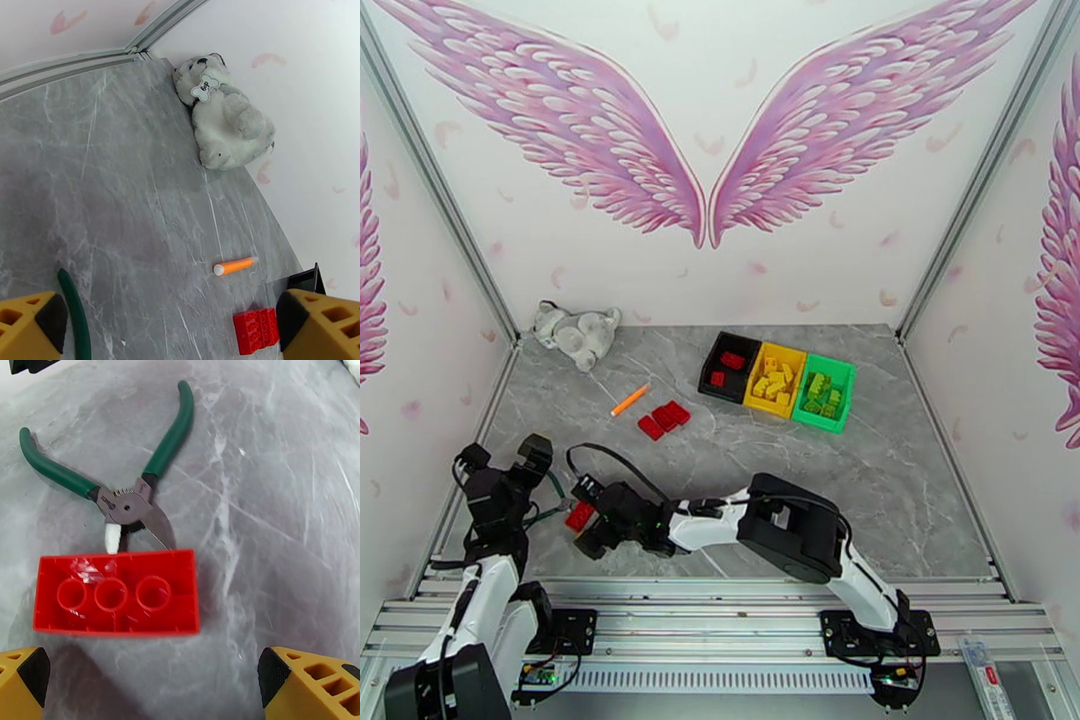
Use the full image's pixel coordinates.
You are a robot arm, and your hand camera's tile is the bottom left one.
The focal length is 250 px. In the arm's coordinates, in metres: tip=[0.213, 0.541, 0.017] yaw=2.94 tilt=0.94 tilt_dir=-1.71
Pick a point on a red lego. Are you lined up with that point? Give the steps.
Red lego: at (115, 592)
Spot straight below the gripper: (158, 665)
Error right in the image ≈ -0.014 m
Error up in the image ≈ 0.028 m
Image right, in the arm's axes = (cos(yaw), sin(yaw)) = (cos(2.94), sin(2.94)) = (-0.980, 0.200)
Image up, in the arm's axes = (-sin(yaw), cos(yaw)) = (-0.200, -0.980)
Move = error right × image right + error up × image up = -0.014 × (-0.980, 0.200) + 0.028 × (-0.200, -0.980) = (0.008, -0.030) m
Goal = tip + move = (0.213, 0.541) + (0.008, -0.030) = (0.221, 0.511) m
Distance to move = √(0.008² + (-0.030)²) = 0.031 m
Lined up (within 0.02 m)? 0.031 ≥ 0.02, so no
